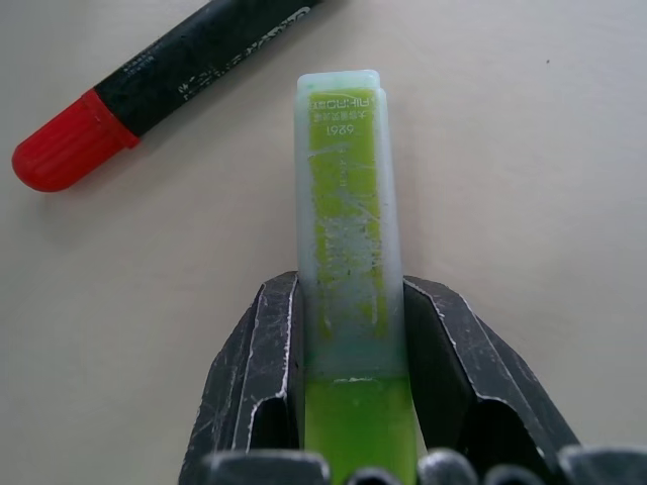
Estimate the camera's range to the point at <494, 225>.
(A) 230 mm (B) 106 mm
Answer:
(B)
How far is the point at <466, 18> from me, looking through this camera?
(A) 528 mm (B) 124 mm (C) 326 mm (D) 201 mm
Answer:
(B)
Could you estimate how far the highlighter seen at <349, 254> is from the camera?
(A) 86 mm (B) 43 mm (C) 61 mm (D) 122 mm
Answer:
(A)
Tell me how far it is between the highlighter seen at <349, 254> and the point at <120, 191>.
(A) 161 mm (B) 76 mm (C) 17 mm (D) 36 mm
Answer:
(B)
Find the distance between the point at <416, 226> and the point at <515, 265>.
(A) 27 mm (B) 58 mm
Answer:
(A)
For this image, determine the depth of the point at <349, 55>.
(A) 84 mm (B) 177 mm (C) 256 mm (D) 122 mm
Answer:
(D)
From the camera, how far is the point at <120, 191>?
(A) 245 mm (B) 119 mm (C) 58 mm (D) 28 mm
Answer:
(B)
